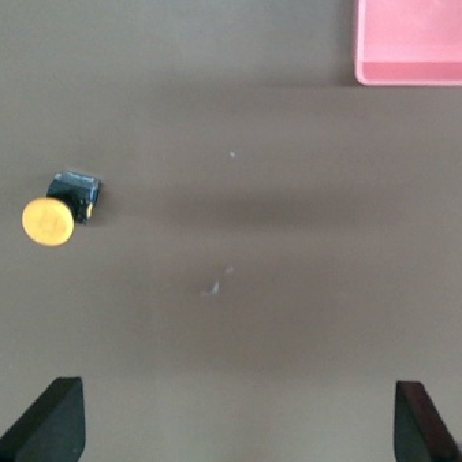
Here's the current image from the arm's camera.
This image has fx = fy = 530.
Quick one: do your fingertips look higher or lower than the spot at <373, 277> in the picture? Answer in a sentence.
The fingertips are lower in the picture.
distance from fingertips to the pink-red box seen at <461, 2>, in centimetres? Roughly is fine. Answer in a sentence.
The straight-line distance between the gripper tips and the pink-red box seen at <461, 2> is 38 centimetres.
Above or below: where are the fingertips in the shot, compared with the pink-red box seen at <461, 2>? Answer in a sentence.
The fingertips appear below the pink-red box seen at <461, 2> in the shot.
